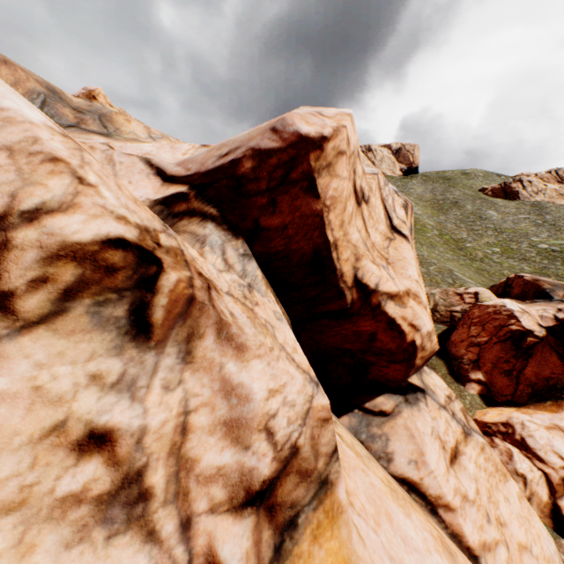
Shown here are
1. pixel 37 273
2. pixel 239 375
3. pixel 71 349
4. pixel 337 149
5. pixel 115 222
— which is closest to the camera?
pixel 37 273

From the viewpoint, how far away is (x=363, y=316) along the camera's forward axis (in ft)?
25.3

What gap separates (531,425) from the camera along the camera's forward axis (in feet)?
41.4

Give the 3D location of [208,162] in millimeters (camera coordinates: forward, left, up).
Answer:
(6613, 1726, 2800)

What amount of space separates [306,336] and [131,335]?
549 centimetres

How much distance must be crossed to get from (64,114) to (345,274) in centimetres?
1404

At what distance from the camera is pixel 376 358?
854cm

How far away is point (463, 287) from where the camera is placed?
2523 cm

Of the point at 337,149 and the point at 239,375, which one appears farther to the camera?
the point at 337,149

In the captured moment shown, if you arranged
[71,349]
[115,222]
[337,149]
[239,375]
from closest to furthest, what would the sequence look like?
[71,349] → [115,222] → [239,375] → [337,149]

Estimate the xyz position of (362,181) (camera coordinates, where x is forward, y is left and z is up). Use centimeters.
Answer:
(855, -244, 306)

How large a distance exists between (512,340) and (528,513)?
10.3 meters

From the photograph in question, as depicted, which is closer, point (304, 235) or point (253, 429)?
point (253, 429)

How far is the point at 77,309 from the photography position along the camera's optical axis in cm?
346

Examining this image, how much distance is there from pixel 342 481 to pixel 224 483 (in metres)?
2.12

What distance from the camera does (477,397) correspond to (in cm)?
1600

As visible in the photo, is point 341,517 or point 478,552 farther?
point 478,552

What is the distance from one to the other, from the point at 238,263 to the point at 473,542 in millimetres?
9836

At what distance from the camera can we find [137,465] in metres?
3.59

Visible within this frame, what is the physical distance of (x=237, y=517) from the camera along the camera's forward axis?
403 centimetres

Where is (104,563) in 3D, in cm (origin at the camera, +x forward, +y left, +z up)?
(322, 203, -322)

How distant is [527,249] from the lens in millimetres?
39656

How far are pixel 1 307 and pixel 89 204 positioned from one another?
61.4 inches
